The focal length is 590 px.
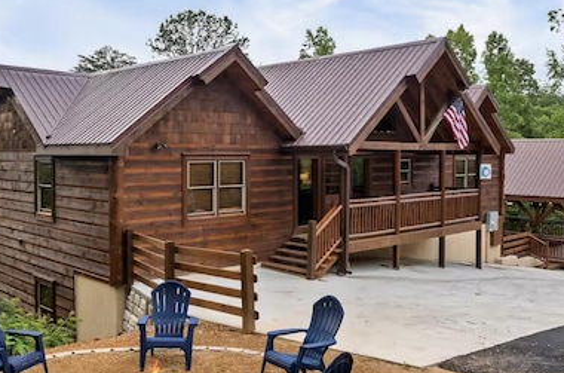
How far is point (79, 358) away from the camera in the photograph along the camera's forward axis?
797cm

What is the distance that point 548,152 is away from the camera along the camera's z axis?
2655 centimetres

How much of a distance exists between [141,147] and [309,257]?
4.64 meters

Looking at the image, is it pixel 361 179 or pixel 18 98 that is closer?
pixel 18 98

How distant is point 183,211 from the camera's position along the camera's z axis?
12572 mm

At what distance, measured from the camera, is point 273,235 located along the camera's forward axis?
14.9 m

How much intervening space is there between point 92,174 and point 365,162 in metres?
8.86

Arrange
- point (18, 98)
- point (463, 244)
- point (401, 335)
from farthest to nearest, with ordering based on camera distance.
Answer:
point (463, 244), point (18, 98), point (401, 335)

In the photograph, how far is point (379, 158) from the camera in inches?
711

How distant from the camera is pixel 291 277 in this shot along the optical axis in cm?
1391

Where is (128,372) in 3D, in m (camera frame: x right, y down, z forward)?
(-1.94, 2.33, 7.44)

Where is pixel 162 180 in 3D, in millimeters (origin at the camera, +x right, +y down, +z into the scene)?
(-2502, -125, 12180)

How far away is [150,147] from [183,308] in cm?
483

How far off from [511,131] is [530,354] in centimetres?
3424

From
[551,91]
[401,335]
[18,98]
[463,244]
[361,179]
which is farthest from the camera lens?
[551,91]

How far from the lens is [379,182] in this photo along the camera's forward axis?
1813cm

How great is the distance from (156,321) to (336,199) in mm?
9200

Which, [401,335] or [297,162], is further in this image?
[297,162]

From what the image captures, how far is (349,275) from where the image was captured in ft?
48.3

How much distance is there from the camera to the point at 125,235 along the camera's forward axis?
1133 centimetres

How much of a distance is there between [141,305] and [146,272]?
2.41ft

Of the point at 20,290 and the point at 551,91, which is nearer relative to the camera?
the point at 20,290

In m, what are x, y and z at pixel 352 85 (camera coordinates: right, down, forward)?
(1.92, -2.79, 16.28)
